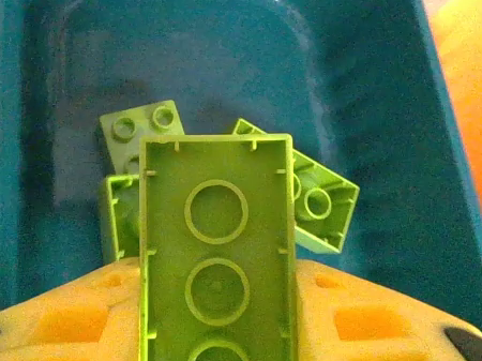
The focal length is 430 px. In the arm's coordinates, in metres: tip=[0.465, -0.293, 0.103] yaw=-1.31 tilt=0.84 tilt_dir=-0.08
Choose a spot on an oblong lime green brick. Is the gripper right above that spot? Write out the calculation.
Oblong lime green brick: pixel (219, 243)
Where the gripper would land: (210, 283)
Offset right in the image ≈ -0.002 m
Offset up in the image ≈ 0.008 m
Image right, in the arm's axes = (cos(yaw), sin(yaw)) = (cos(-1.31), sin(-1.31)) = (0.258, -0.966)
Image up, in the arm's axes = (-sin(yaw), cos(yaw)) = (0.966, 0.258)
Move = offset right × image right + offset up × image up = -0.002 × (0.258, -0.966) + 0.008 × (0.966, 0.258) = (0.007, 0.004) m
Target = tip + move = (0.465, -0.293) + (0.007, 0.004) = (0.472, -0.289) m
Distance to move = √(0.007² + 0.004²) = 0.008 m
Lined up (within 0.02 m)? 0.008 < 0.02, so yes
